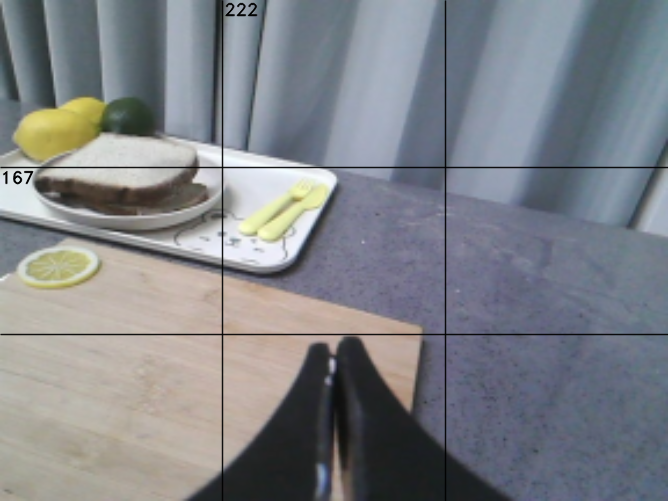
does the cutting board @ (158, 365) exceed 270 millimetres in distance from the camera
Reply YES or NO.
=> YES
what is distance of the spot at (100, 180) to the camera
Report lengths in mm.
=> approximately 508 millimetres
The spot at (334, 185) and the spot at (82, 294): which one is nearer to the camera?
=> the spot at (82, 294)
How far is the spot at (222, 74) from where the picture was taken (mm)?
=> approximately 734 millimetres
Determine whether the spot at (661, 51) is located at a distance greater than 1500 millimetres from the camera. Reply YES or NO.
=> NO
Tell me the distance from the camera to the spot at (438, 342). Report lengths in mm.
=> approximately 432 millimetres
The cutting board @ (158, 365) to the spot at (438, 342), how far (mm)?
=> approximately 223 millimetres
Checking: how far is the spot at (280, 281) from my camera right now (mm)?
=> approximately 483 millimetres
